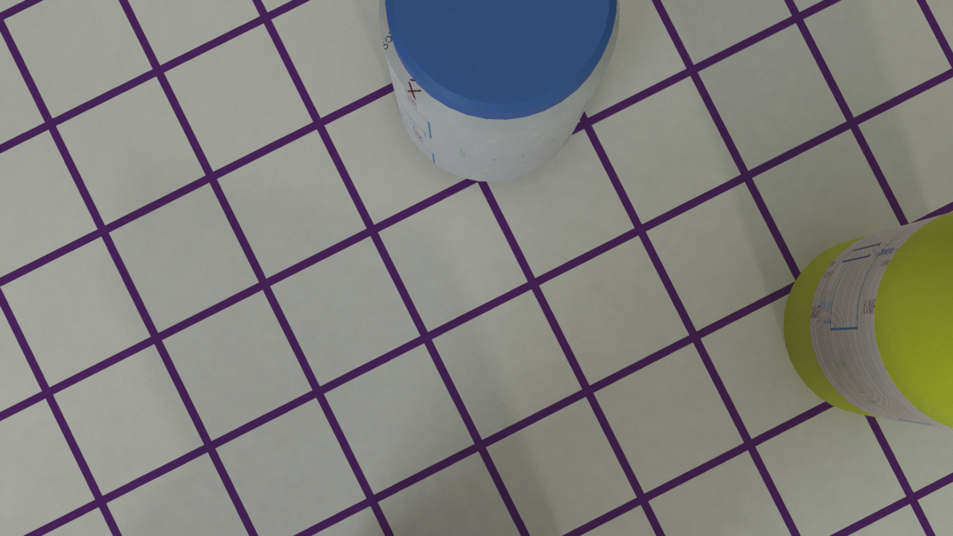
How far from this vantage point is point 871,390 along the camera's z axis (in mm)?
440

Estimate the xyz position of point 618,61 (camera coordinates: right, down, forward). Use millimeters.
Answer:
(48, -70, 530)

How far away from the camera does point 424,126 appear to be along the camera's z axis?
44.4 centimetres

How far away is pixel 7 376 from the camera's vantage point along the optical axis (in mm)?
522

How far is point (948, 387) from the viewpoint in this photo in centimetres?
37.8

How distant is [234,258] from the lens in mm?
525

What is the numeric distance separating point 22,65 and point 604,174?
0.201m

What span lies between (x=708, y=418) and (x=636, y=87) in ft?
0.376

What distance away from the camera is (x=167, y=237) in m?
0.525

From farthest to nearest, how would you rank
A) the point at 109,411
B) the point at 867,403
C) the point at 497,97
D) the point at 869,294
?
1. the point at 109,411
2. the point at 867,403
3. the point at 869,294
4. the point at 497,97

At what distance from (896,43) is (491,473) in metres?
0.201

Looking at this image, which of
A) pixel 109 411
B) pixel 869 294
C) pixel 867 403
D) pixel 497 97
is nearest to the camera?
pixel 497 97

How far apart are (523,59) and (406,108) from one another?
0.072 m

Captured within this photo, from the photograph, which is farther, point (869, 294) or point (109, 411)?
point (109, 411)

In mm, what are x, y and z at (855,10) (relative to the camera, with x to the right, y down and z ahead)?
(129, -88, 531)

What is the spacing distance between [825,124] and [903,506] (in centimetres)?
13.1

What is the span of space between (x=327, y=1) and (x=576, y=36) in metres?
0.167

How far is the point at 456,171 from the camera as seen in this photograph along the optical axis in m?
0.510

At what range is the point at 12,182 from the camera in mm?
525

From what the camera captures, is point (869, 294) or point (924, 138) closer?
point (869, 294)

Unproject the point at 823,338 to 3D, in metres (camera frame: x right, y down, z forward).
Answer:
(0.105, 0.021, 0.469)

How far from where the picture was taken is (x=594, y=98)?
0.529 meters

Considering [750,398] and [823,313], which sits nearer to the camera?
[823,313]
